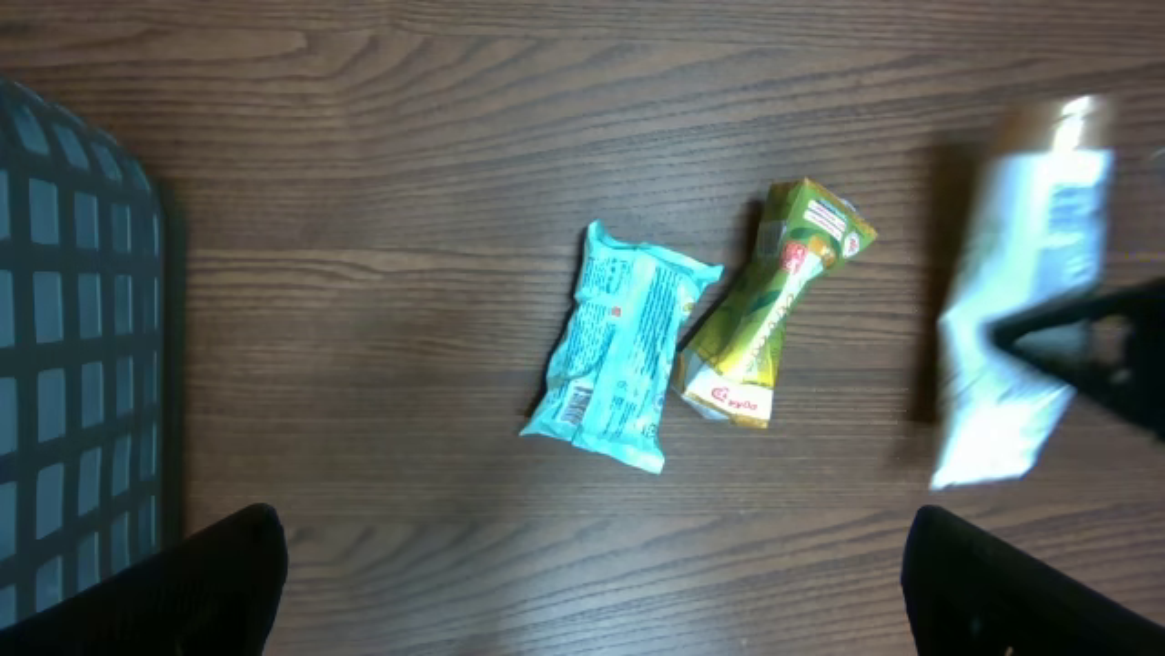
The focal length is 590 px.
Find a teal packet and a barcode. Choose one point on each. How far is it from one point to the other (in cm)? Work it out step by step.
Teal packet: at (641, 285), depth ≈ 32.6 cm
Barcode: at (579, 392), depth ≈ 32.8 cm
Difference in the image plane ≈ 6.8 cm
Depth difference = 32.8 - 32.6 = 0.2 cm
Total distance = √(difference in the image plane² + depth difference²) = √(6.8² + 0.2²) = 6.8 cm
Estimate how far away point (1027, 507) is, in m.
0.379
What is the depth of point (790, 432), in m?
0.366
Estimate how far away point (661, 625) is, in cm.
36.7
